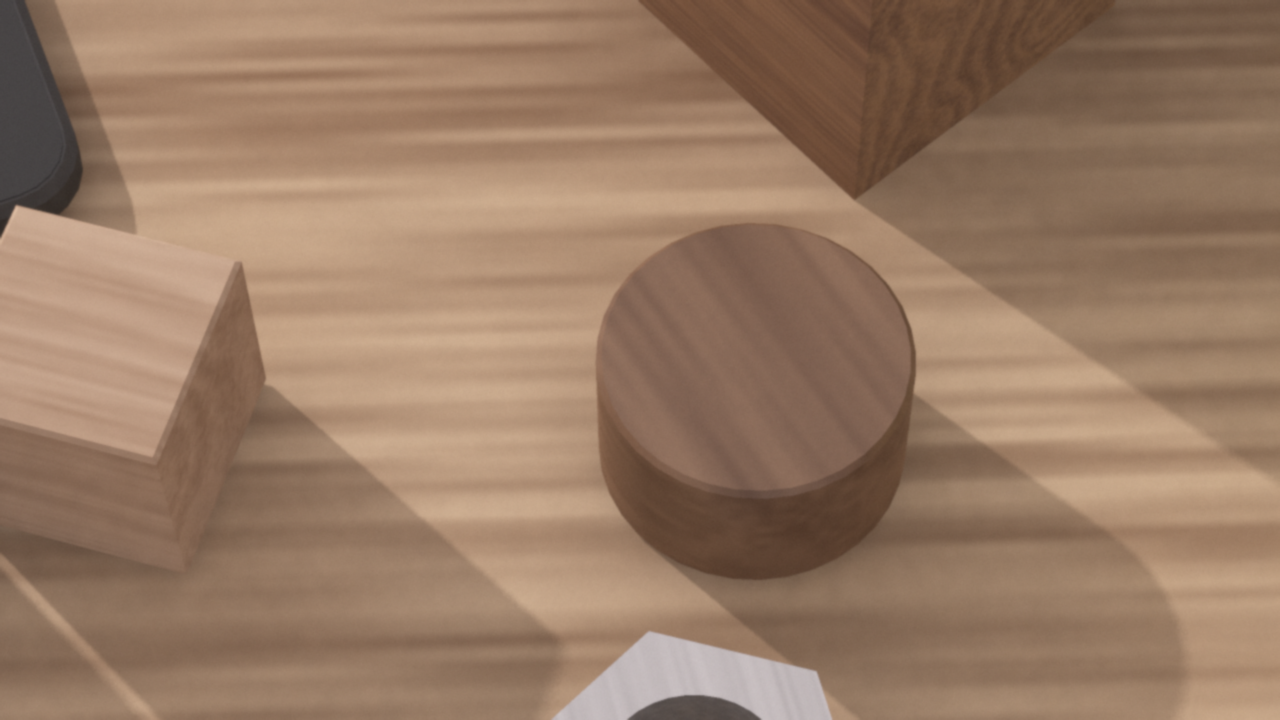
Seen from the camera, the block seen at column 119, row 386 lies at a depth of 42.5 centimetres.
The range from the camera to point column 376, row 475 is 45.5 centimetres.
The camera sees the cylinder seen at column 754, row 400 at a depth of 43.2 centimetres.
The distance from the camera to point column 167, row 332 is 42.9 centimetres.
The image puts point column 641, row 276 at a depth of 44.2 centimetres.
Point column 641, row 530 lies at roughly 44.7 centimetres from the camera.
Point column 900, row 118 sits 46.9 centimetres from the camera.
